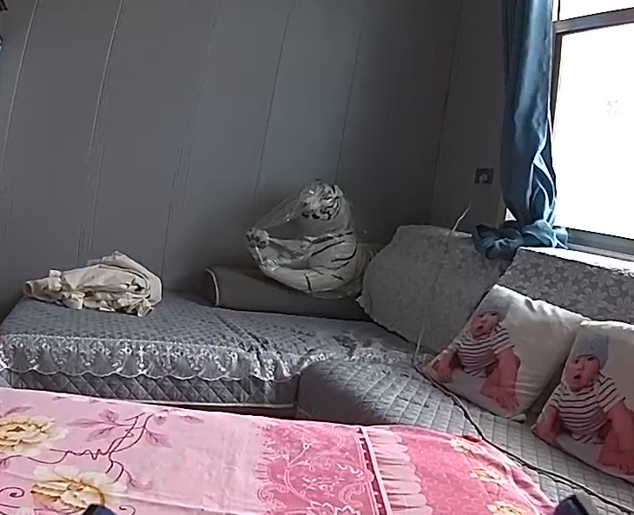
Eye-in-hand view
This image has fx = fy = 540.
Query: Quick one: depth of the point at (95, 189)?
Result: 226.4cm
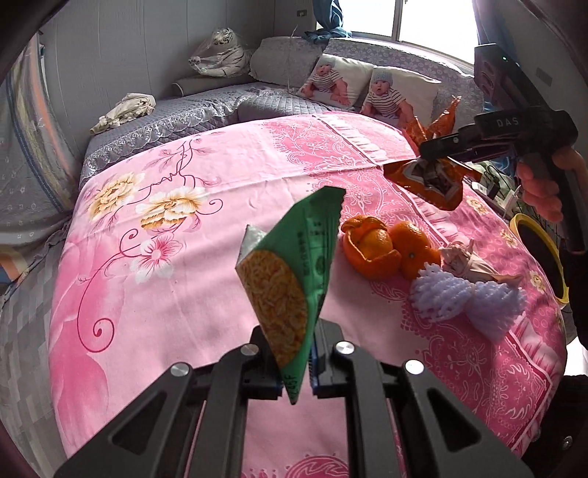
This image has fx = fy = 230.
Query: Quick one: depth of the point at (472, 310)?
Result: 14.8cm
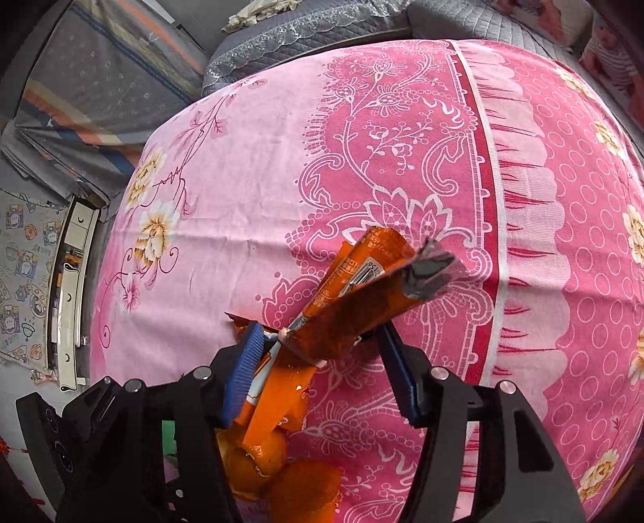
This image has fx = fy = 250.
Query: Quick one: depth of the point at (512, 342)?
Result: 9.3cm
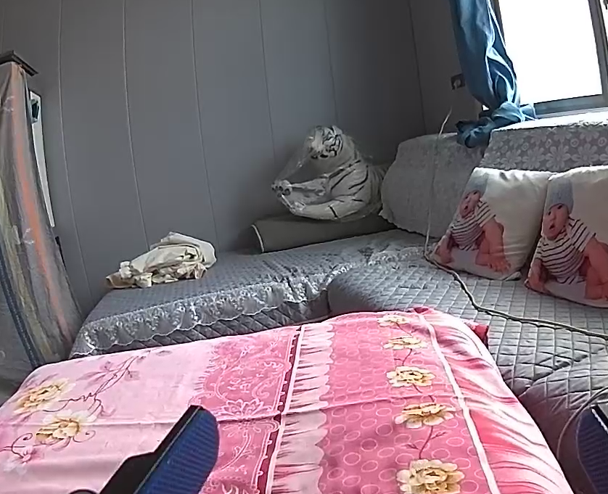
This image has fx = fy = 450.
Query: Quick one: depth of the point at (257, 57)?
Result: 244.4cm
